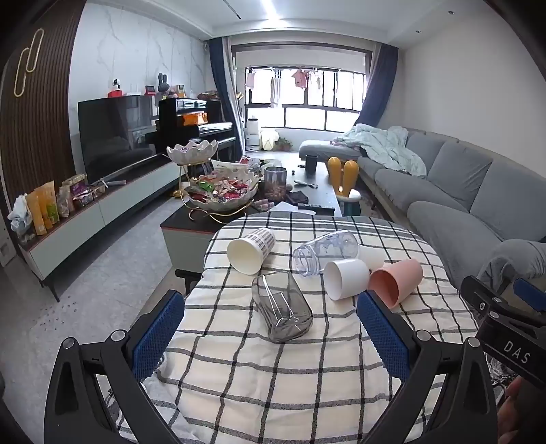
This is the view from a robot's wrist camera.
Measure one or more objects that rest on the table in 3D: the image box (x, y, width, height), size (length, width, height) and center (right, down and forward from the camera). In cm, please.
gray transparent cup: [252, 272, 61, 71]; [11.8, 6.6, 4.7]; [0.9, 12.7, 30.4] cm

